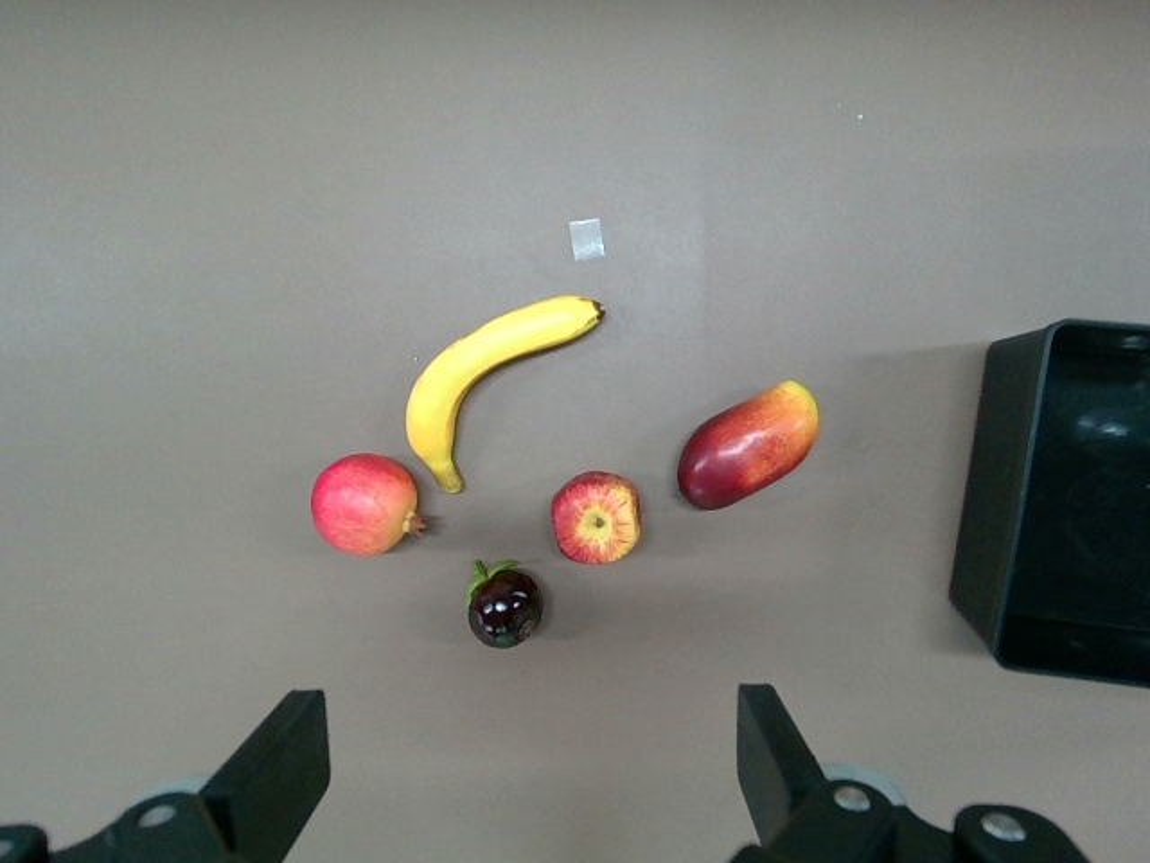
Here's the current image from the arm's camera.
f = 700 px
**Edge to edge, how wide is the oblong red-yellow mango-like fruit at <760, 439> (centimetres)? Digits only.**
6

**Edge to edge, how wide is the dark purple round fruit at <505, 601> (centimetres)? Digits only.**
6

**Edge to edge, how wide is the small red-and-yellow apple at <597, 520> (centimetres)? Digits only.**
6

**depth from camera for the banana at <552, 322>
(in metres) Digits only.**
0.52

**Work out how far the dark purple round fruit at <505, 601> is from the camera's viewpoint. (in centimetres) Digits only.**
53

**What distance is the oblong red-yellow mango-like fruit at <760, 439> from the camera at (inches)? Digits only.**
20

